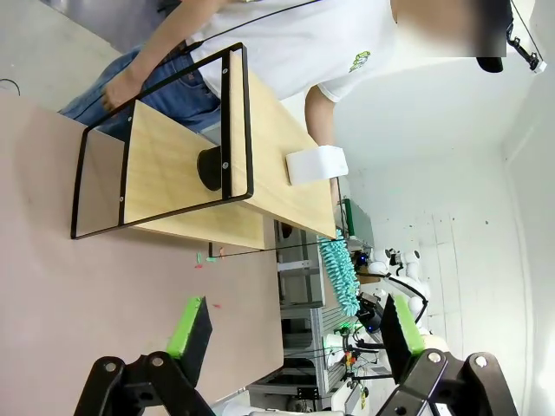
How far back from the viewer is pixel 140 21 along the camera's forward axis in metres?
1.964

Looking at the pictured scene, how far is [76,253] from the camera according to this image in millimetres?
464

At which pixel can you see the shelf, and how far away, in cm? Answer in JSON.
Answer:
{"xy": [173, 164], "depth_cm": 50.8}

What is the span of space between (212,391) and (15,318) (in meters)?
0.523

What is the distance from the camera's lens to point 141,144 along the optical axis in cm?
44.4

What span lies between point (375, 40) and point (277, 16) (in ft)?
0.746

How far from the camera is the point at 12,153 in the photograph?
36.5 centimetres

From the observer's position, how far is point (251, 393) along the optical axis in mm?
2313

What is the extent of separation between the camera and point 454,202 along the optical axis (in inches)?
128.02

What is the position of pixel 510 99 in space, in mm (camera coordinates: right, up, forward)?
(2049, 1004, 2111)

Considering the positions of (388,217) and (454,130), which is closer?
(454,130)

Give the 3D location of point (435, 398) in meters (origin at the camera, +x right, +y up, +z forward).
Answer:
(0.052, -0.062, 0.083)

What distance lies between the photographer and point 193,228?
1.744 ft

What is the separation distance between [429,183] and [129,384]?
12.643ft

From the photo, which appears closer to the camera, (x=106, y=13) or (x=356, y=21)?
(x=356, y=21)

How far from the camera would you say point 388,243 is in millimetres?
3621

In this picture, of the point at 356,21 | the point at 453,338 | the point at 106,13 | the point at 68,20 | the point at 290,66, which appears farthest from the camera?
the point at 453,338

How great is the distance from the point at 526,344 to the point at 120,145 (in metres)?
4.034
